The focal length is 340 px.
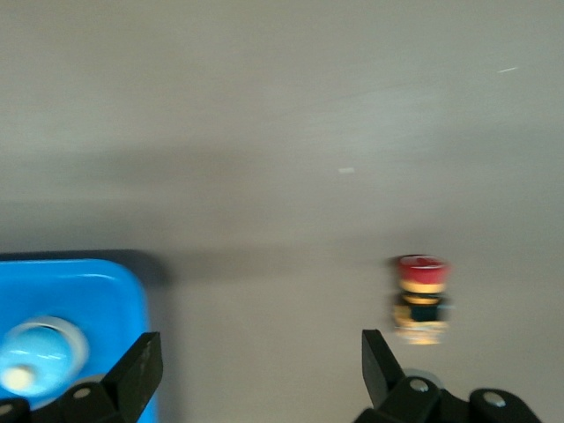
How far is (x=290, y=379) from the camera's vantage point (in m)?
0.340

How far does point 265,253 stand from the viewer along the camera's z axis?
1.027ft

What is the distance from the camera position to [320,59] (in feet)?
0.932

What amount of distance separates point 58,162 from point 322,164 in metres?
0.224

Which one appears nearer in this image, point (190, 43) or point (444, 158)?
point (190, 43)

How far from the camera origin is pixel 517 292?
34.1 cm

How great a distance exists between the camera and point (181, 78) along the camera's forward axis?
279mm

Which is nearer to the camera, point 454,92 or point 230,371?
point 454,92

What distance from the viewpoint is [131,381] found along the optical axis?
0.120 meters

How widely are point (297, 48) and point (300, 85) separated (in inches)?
1.16

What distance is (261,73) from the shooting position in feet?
0.928

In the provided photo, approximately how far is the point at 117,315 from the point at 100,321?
0.017 m

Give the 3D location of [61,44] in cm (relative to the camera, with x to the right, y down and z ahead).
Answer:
(-17.6, -13.3, 26.7)

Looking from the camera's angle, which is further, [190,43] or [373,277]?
[373,277]

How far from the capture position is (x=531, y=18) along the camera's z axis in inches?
11.44

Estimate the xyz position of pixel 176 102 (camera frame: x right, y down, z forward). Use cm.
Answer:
(-8.9, -9.2, 28.2)

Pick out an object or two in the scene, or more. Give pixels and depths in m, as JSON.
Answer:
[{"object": "red-capped push button", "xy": [421, 295], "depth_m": 0.304}]

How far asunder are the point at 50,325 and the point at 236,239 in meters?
0.178
